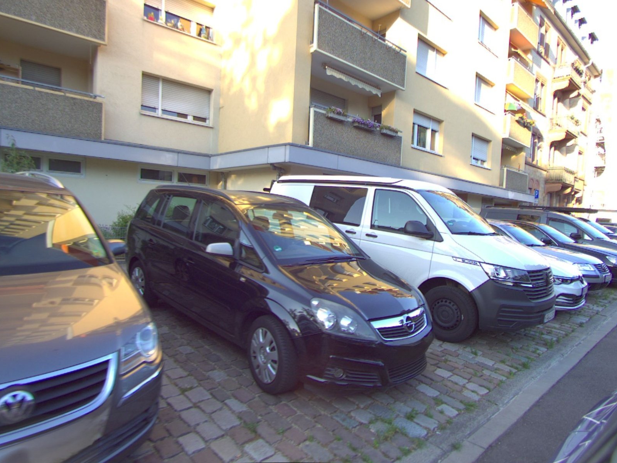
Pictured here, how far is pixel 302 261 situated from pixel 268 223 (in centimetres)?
190

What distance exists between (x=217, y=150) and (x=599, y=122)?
37.3 meters

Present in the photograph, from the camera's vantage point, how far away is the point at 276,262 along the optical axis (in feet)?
10.7

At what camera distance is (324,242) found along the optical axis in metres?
4.31

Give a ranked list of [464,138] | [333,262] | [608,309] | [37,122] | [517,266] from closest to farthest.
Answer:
[333,262] → [517,266] → [608,309] → [37,122] → [464,138]

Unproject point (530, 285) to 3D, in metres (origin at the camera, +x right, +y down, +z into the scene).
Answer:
(2.56, 0.60, 4.60)

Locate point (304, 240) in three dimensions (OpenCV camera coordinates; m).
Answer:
(-0.05, 0.10, 4.45)

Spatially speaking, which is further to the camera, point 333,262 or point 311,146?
point 311,146

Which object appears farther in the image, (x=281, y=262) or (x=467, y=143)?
(x=467, y=143)

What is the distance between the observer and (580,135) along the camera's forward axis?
29571 millimetres

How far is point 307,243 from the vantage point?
4278 mm

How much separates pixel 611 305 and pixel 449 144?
409 inches

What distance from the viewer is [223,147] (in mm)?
13108

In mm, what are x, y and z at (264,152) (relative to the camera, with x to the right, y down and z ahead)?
(-1207, -2048, 10329)

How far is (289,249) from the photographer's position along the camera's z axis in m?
3.78

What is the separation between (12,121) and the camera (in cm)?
921

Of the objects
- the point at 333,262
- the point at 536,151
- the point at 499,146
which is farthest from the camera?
the point at 536,151

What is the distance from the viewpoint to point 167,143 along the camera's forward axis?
479 inches

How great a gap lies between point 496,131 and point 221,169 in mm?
14819

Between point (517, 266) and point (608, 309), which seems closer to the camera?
point (517, 266)

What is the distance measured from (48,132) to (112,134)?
6.04ft

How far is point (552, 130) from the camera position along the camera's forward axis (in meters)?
26.8

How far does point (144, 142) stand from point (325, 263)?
33.4ft
